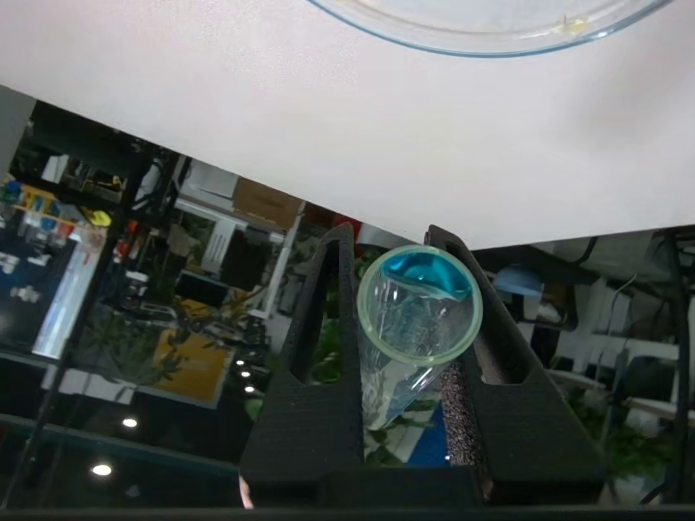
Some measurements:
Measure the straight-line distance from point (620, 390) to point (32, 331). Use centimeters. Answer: 400.7 centimeters
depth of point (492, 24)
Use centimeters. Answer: 10.2 centimeters
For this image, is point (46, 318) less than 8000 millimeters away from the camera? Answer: yes
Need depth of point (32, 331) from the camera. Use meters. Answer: 3.528 meters
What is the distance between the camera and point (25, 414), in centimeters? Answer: 356.7 centimeters
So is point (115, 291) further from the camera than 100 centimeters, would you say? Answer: yes
